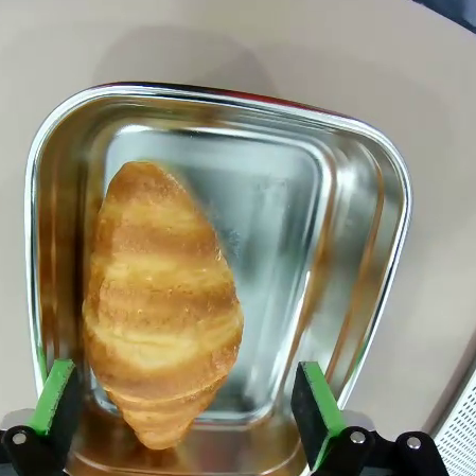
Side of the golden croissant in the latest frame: left.
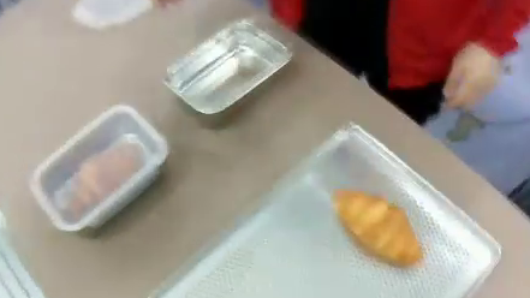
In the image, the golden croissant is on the right.
